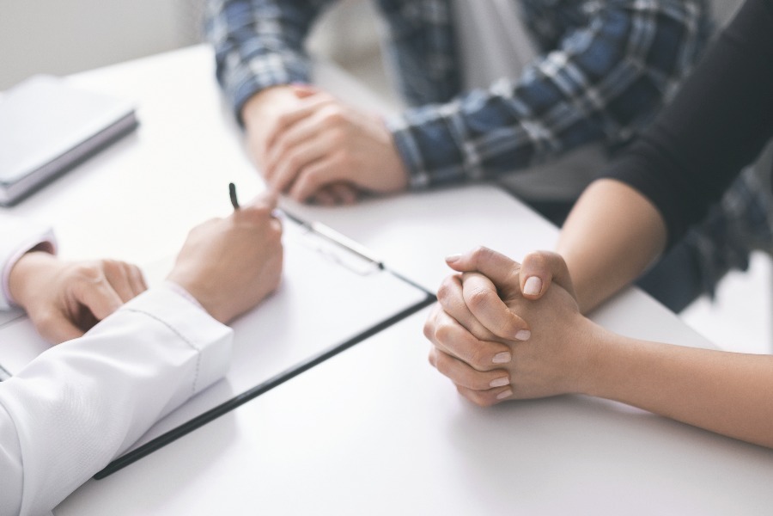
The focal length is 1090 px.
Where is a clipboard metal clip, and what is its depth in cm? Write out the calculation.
Pixel: (337, 247)
Edges: (282, 214), (379, 271)
Size in the image = √((379 − 282)² + (271 − 214)²) = 113 px
Actual size ≈ 9.5 cm
Distance from the camera = focal length × actual size / size in the image = 1090 × 9.5 / 113 = 91.6 cm
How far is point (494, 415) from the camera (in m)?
0.765
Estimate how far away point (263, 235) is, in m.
0.883
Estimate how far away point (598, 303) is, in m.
0.851
